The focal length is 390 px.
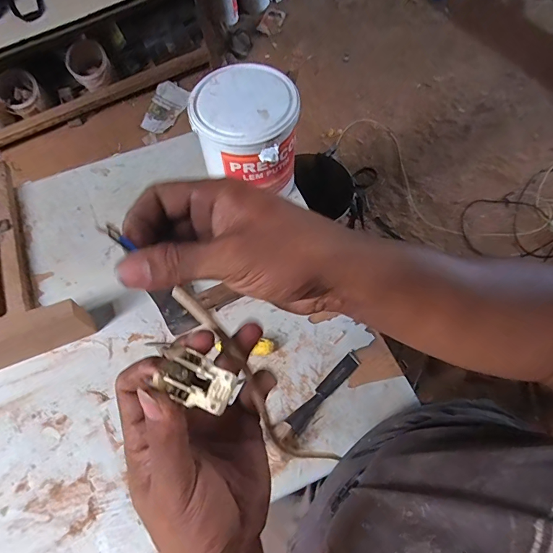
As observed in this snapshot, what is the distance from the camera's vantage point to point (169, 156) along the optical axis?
0.827 metres

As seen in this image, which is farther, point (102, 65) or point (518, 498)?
point (102, 65)

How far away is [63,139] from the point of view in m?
1.859

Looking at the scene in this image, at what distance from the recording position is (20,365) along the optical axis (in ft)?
2.111

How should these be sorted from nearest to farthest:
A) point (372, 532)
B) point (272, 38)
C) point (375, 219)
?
point (372, 532), point (375, 219), point (272, 38)

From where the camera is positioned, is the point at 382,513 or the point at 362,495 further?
the point at 362,495

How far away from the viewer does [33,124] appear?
1.806 meters

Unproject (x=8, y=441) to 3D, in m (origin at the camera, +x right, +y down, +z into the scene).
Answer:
(-0.409, 0.252, 0.593)

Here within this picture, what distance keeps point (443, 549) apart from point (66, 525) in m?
0.531

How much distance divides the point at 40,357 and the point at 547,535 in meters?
0.702

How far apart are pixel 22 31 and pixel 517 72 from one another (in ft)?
6.590

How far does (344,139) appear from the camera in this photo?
5.827ft

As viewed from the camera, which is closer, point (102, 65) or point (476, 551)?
point (476, 551)

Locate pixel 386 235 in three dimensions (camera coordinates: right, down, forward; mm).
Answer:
(434, -163, 1538)

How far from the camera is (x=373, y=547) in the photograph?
29.6cm

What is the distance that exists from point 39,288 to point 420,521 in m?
0.702

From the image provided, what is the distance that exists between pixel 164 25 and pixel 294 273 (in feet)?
6.462

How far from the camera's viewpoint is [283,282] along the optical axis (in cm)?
21.5

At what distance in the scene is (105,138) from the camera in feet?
6.089

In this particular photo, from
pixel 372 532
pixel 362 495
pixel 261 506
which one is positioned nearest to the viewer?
pixel 261 506

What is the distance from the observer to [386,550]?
0.928 feet

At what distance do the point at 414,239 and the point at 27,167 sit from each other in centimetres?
177.7

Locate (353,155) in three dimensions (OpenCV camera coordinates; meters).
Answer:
(0.350, -0.550, 1.768)
